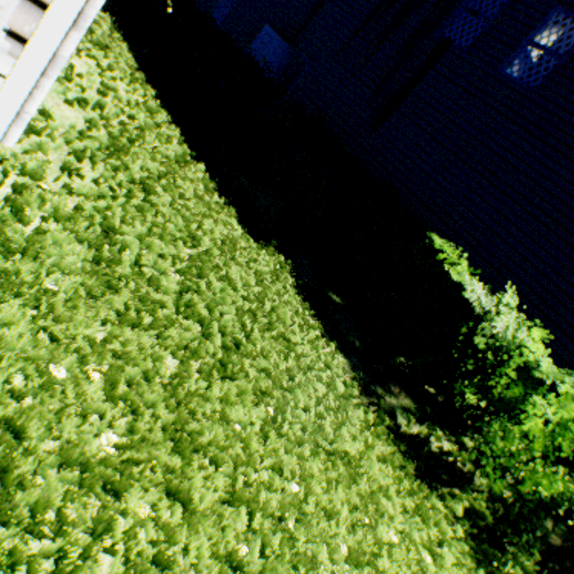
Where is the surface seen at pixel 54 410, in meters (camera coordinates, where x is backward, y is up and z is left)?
(-2.04, -0.50, 0.94)

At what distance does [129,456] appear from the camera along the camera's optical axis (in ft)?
6.73

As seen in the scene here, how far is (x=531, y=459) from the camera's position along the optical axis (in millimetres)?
4557

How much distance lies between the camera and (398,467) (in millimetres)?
4164

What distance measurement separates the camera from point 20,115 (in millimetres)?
3068

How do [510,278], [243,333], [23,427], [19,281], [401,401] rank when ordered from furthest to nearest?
[510,278] > [401,401] > [243,333] > [19,281] > [23,427]

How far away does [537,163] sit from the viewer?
9162mm

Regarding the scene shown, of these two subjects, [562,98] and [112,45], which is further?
[562,98]

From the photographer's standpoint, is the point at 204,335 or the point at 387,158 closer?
the point at 204,335

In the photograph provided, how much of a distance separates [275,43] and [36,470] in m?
14.3

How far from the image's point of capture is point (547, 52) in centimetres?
954

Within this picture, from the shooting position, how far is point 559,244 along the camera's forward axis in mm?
8603

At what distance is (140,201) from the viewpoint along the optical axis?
3.66m

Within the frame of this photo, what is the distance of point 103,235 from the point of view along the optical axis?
3033 mm

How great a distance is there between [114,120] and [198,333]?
2999 mm

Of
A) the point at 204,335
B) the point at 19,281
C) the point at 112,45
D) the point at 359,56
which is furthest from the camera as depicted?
the point at 359,56

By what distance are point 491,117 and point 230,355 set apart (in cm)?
903

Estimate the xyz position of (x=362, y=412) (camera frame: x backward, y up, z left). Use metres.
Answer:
(-4.39, -1.12, -0.69)

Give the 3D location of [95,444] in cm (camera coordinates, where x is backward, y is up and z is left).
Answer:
(-210, -66, 80)

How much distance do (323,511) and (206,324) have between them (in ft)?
4.50

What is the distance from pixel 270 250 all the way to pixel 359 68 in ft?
29.3

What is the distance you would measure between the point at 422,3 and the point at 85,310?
40.6 ft

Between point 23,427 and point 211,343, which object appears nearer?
point 23,427
